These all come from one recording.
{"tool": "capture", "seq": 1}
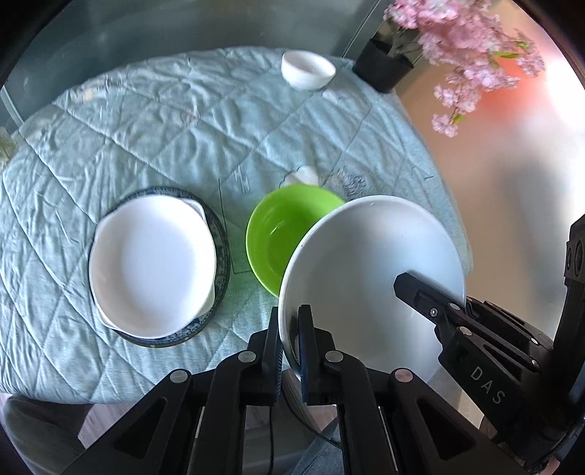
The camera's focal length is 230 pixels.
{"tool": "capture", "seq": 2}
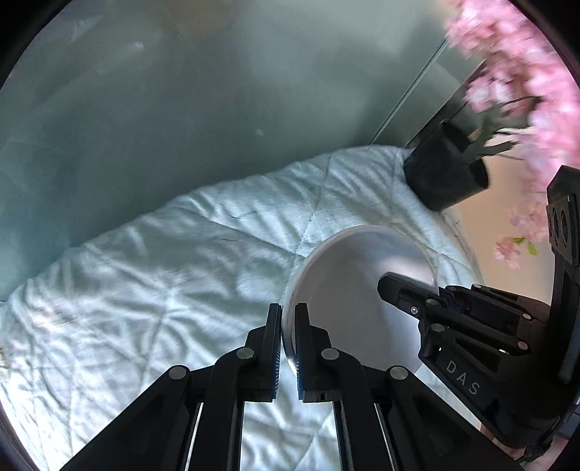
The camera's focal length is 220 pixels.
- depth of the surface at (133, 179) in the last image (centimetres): 26.8
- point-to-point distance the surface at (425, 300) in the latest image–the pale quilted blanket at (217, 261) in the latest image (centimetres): 20.4
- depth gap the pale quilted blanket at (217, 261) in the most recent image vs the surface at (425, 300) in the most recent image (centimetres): 12.3
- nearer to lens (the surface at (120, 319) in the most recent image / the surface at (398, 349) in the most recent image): surface at (398, 349) in the most recent image
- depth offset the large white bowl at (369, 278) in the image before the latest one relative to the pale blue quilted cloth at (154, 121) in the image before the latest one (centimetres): -11.7
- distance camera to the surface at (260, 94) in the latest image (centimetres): 25.4
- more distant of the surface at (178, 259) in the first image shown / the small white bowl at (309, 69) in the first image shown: small white bowl at (309, 69) in the first image shown
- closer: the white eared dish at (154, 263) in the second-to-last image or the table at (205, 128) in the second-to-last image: white eared dish
